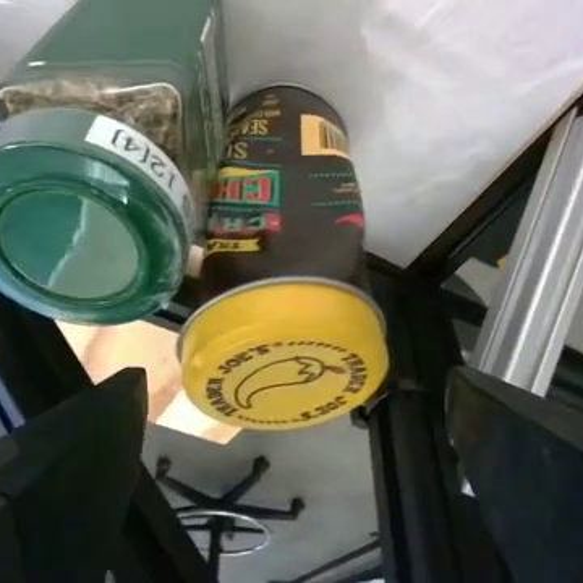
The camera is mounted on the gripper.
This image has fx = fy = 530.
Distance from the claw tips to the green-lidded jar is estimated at 6 cm.
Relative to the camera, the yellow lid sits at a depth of 11 cm.
